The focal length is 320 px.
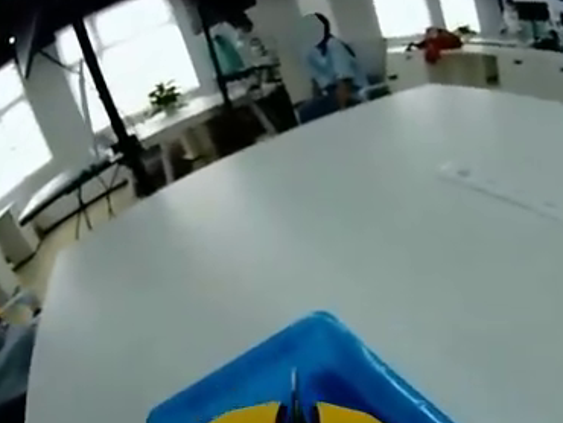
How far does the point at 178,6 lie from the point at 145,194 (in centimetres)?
398.2

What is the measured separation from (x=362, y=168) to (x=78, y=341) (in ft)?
1.478

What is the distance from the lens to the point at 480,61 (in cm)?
221.7

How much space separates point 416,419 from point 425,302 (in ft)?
0.406

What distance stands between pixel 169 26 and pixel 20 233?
10.541 feet

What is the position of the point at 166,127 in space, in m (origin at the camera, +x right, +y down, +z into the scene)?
(-0.720, -0.542, 1.892)

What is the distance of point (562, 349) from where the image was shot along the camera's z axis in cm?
14.1

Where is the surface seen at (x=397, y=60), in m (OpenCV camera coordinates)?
(1.097, -1.499, 2.735)

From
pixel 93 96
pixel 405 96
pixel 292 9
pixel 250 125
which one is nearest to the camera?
pixel 405 96

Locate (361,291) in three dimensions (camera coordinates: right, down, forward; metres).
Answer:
(0.066, 0.066, 0.256)

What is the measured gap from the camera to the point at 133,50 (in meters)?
3.510

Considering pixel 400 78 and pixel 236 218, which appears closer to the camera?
pixel 236 218

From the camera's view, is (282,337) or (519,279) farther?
(519,279)

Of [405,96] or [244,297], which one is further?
[405,96]

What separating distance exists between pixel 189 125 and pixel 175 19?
110.51 inches

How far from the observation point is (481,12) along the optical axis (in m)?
4.630

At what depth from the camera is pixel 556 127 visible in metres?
0.445

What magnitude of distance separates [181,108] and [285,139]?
2.409m

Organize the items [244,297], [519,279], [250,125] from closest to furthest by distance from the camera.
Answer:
[519,279] → [244,297] → [250,125]

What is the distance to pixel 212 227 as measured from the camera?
43.7cm

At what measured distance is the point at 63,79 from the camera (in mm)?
3210

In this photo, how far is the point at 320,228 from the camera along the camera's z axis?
14.01 inches

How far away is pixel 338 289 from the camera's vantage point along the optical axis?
0.869ft
